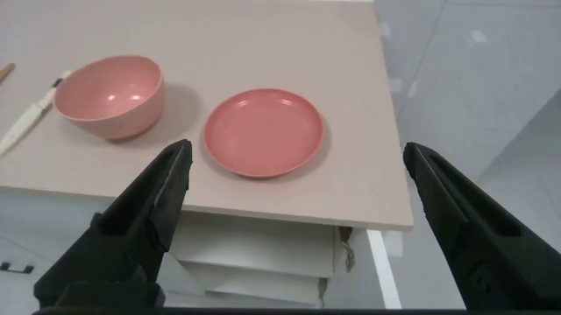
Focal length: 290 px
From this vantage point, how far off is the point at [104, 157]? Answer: The depth is 428 mm.
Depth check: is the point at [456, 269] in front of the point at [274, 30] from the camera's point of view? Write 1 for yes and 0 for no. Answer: 1
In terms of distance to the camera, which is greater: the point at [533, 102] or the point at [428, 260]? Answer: That's the point at [428, 260].
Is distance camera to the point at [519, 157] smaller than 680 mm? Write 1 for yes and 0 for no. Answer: 0
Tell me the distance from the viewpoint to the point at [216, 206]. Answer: Approximately 375 mm.
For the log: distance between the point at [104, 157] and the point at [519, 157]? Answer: 1735 mm or so.
